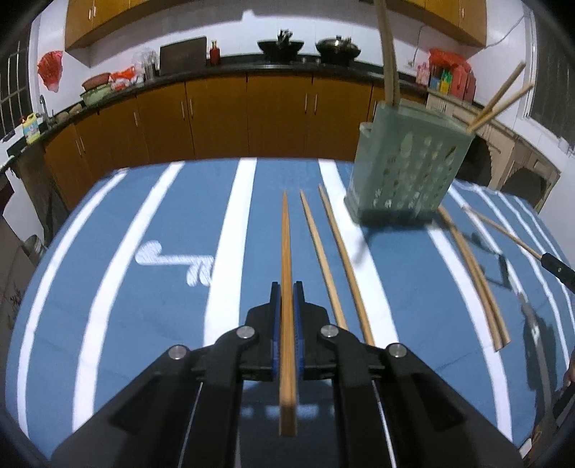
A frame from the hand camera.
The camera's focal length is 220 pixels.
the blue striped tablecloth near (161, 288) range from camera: 18.2 cm
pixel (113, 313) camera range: 15.5 cm
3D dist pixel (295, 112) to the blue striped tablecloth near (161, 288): 131.4 cm
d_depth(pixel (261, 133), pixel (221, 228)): 106.2 cm
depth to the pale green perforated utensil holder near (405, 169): 20.4 cm
